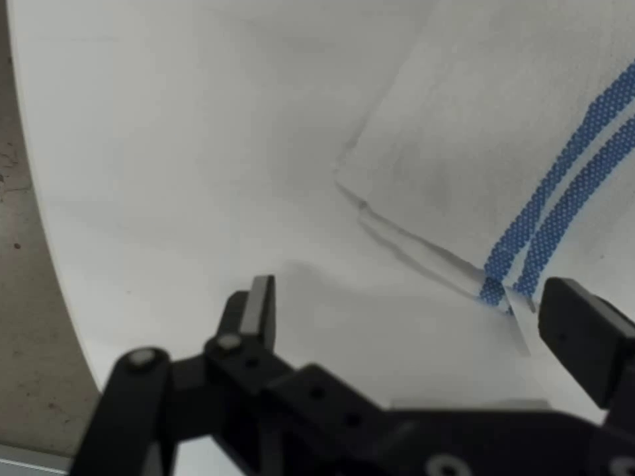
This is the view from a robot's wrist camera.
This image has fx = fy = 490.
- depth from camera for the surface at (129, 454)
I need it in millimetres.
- 83 millimetres
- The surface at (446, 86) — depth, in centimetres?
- 16.7 centimetres
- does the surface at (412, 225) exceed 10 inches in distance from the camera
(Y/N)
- N
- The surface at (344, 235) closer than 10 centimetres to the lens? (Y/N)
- N
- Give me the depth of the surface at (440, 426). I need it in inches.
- 3.6 inches
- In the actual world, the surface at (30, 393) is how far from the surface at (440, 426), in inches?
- 54.0 inches
